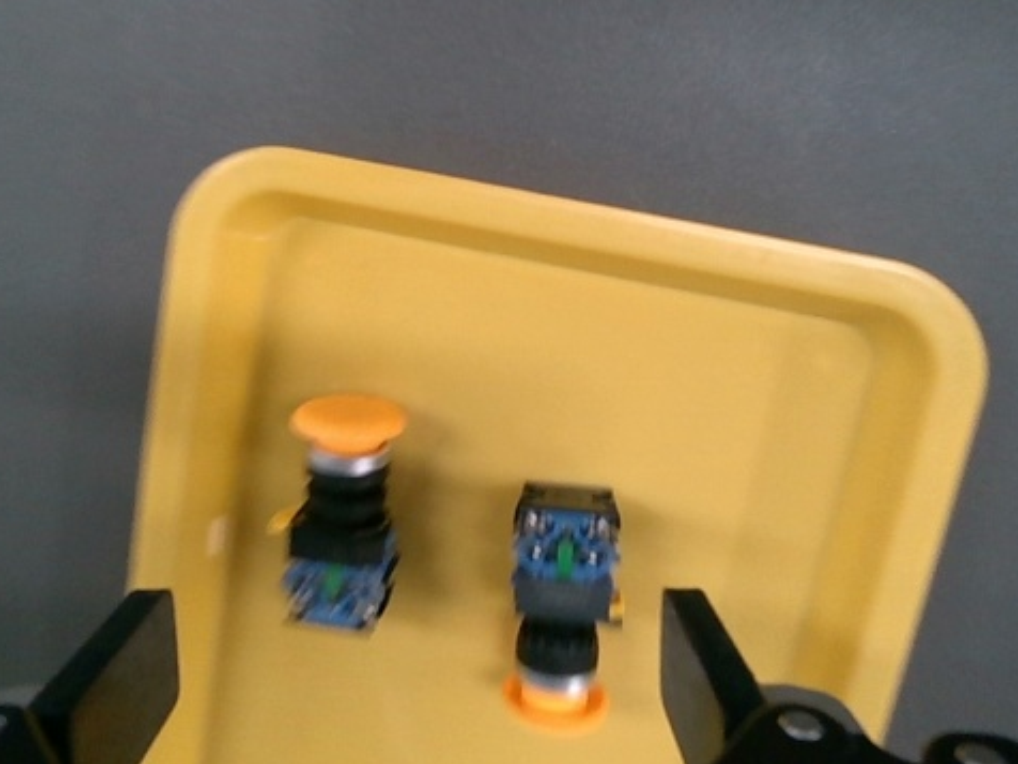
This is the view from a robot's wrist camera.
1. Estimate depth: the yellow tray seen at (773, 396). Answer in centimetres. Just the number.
28.9
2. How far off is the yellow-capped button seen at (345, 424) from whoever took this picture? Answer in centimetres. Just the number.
27.8
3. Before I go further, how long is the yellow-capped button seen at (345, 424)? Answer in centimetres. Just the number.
3.9
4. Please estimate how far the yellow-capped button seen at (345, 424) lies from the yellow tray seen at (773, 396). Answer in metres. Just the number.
0.148
